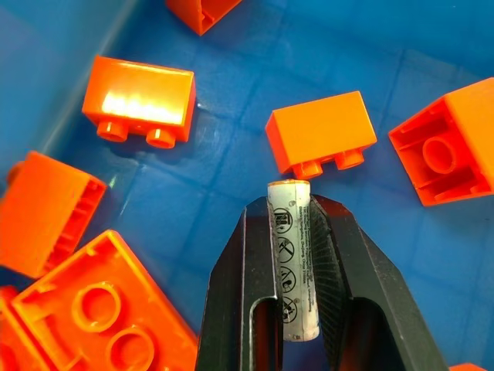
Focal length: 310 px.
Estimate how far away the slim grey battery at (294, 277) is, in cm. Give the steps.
Actual size ≈ 4.9 cm
Edge pixels: (288, 180), (298, 341)
Size in pixels = √((298 − 288)² + (341 − 180)²) = 161 px
Depth = focal length × actual size / size in pixels = 310 × 4.9 / 161 = 9.4 cm
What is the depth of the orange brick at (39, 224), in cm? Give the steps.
Actual size ≈ 3.2 cm
Edge pixels: (19, 272), (65, 164)
Size in pixels = √((65 − 19)² + (272 − 164)²) = 117 px
Depth = focal length × actual size / size in pixels = 310 × 3.2 / 117 = 8.5 cm
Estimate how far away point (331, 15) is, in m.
0.130
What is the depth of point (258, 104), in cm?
11.9
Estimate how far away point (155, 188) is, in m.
0.109
